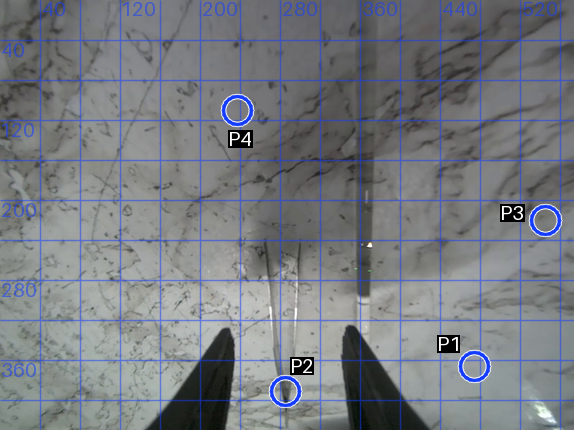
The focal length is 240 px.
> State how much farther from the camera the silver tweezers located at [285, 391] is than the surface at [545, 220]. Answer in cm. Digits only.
5.4
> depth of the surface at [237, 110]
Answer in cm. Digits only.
8.4
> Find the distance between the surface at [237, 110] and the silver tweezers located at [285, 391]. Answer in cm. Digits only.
14.6
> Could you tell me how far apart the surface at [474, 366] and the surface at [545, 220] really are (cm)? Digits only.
7.6
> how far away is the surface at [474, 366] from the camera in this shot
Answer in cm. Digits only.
12.3
